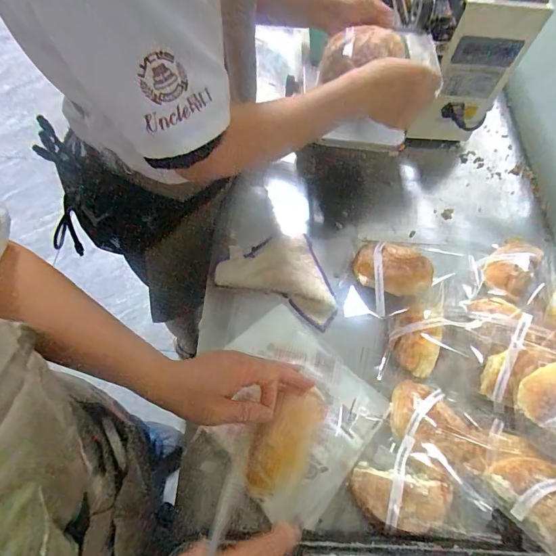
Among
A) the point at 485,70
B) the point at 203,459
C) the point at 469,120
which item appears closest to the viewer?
the point at 203,459

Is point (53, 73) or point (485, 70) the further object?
point (485, 70)

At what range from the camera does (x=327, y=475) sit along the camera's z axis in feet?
1.547

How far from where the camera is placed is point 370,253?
59.7 centimetres

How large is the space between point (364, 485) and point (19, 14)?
584 millimetres

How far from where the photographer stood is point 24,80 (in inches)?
68.58

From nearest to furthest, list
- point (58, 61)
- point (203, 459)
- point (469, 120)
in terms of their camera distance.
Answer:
point (58, 61) < point (203, 459) < point (469, 120)

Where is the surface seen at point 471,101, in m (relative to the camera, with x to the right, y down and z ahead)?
(0.341, -0.310, 0.692)

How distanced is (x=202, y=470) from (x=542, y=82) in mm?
849

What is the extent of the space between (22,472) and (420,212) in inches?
26.46

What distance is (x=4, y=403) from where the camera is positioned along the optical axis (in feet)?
0.698

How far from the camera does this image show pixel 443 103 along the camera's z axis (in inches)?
27.68

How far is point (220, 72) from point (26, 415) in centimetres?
32.0

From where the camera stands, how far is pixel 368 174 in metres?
0.745

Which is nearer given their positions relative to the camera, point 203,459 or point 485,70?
point 203,459

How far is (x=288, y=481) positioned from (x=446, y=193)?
0.597 m

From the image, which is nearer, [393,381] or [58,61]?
[58,61]

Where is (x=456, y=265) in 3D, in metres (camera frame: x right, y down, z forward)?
(0.297, -0.021, 0.655)

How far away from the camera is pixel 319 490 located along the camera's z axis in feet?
1.527

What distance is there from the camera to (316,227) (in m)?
0.792

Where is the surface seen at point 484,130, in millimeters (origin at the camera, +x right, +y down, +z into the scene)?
(416, -298, 793)

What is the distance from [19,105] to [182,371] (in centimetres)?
191.4

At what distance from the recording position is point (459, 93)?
0.680 metres
